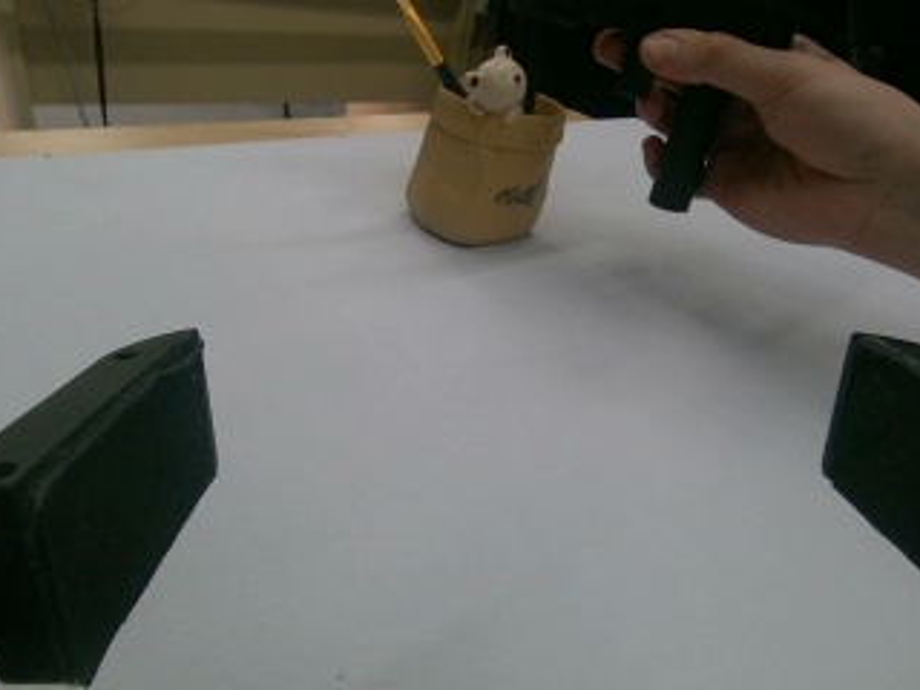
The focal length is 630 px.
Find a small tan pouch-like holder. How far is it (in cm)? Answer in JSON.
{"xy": [478, 182], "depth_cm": 34.1}
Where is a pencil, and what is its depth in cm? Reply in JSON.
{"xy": [421, 35], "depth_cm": 32.6}
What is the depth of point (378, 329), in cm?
28.1
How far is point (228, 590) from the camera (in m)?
0.167
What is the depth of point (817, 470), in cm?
25.8
